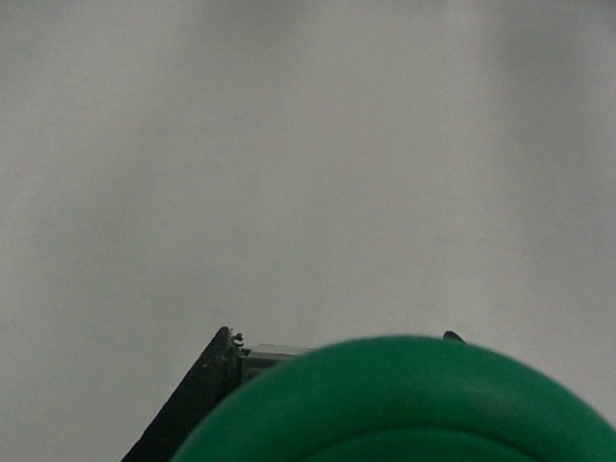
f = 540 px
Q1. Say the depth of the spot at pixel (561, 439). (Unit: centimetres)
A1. 6.5 centimetres

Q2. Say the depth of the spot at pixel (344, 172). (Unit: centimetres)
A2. 33.5 centimetres

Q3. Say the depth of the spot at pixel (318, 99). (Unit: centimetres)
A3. 37.0 centimetres

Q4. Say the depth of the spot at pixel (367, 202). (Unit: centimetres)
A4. 32.3 centimetres

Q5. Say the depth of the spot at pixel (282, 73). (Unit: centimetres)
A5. 38.2 centimetres

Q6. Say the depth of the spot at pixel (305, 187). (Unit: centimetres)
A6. 32.5 centimetres

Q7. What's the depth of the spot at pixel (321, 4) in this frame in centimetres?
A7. 43.0 centimetres

